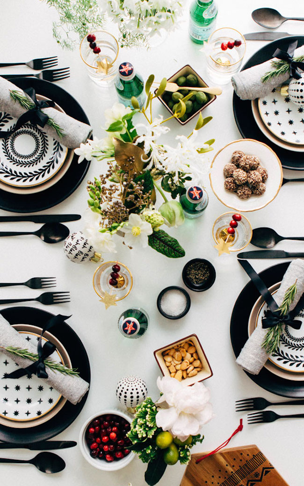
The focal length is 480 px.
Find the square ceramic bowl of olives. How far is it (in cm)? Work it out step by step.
Location: (194, 100)
Endpoints: (186, 122), (187, 64)
Apparent size = sqrt((187 - 186)^2 + (122 - 64)^2) = 58 px
True size: about 11.5 cm
Distance = focal length * true size / apparent size = 480 * 11.5 / 58 = 95.2 cm
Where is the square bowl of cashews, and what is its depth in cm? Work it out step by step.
Location: (184, 360)
Endpoints: (155, 351), (212, 372)
Apparent size = sqrt((212 - 155)^2 + (372 - 351)^2) = 61 px
True size: about 12.1 cm
Distance = focal length * true size / apparent size = 480 * 12.1 / 61 = 95.2 cm
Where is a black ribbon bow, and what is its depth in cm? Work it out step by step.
Location: (41, 352)
Endpoints: (19, 377), (62, 315)
Apparent size = sqrt((62 - 19)^2 + (377 - 315)^2) = 75 px
True size: about 14.8 cm
Distance = focal length * true size / apparent size = 480 * 14.8 / 75 = 94.7 cm
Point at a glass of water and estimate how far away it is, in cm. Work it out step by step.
Location: (101, 58)
Endpoints: (97, 30), (104, 87)
Apparent size = sqrt((104 - 97)^2 + (87 - 30)^2) = 57 px
True size: about 11.7 cm
Distance = focal length * true size / apparent size = 480 * 11.7 / 57 = 98.5 cm
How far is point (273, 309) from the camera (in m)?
0.925
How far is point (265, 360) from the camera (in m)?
0.919
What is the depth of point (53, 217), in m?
0.985
